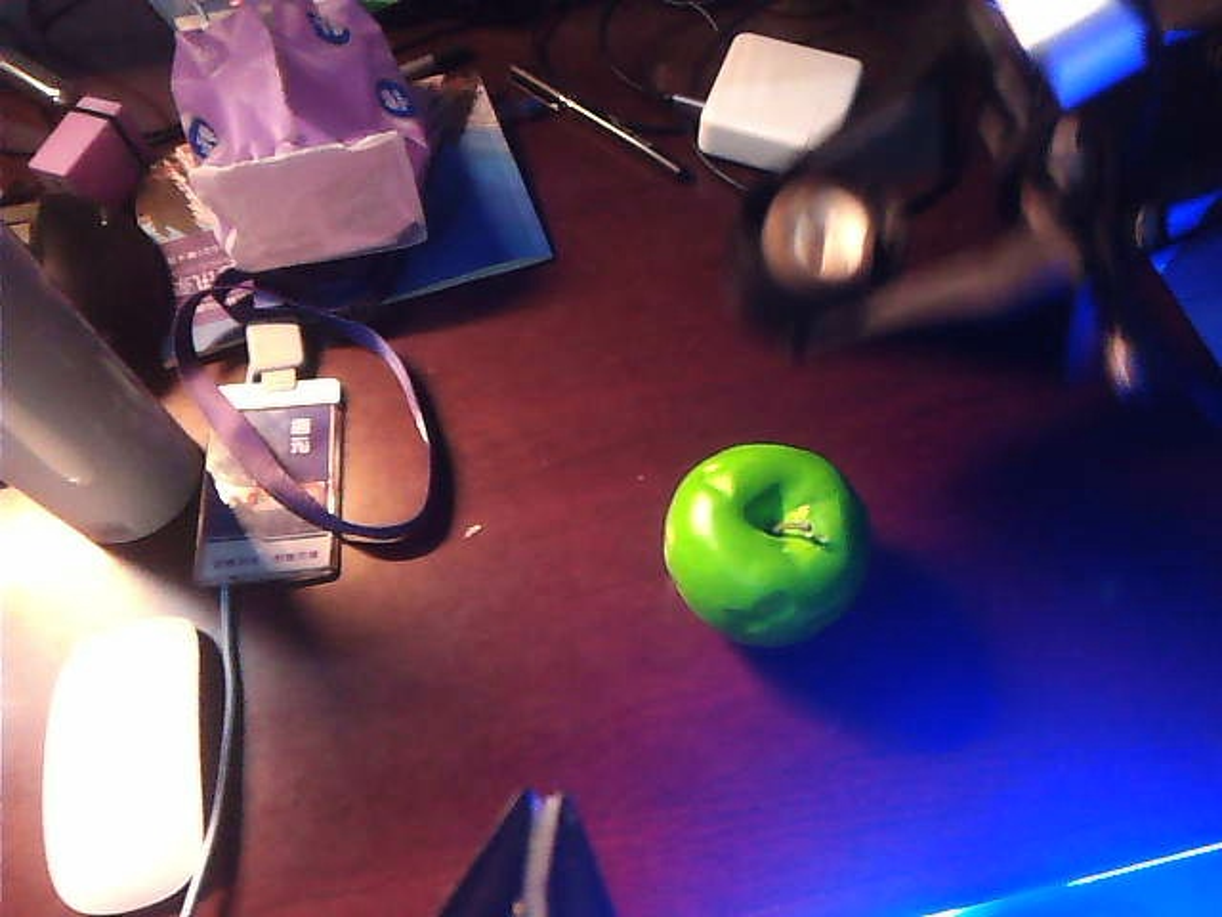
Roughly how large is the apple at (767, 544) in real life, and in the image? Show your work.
Physical size ~ 7.6 cm
Edge pixels: (665, 544), (867, 544)
Apparent size = 867 - 665 = 202 px
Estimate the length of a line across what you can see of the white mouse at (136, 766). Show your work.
Physical size ~ 6.2 cm
Edge pixels: (44, 766), (201, 766)
Apparent size = 201 - 44 = 157 px
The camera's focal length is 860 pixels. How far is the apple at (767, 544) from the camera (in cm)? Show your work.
Distance from the camera = focal length * physical size / apparent size = 860 * 7.6 / 202 = 32.4 cm
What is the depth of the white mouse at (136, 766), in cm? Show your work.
Distance from the camera = focal length * physical size / apparent size = 860 * 6.2 / 157 = 34.0 cm
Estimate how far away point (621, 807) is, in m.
0.34
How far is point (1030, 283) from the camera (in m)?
0.26
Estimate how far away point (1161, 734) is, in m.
0.35
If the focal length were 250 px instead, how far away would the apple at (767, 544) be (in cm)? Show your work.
Distance from the camera = focal length * physical size / apparent size = 250 * 7.6 / 202 = 9.4 cm
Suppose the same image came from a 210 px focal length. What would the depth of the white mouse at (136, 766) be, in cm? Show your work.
Distance from the camera = focal length * physical size / apparent size = 210 * 6.2 / 157 = 8.3 cm
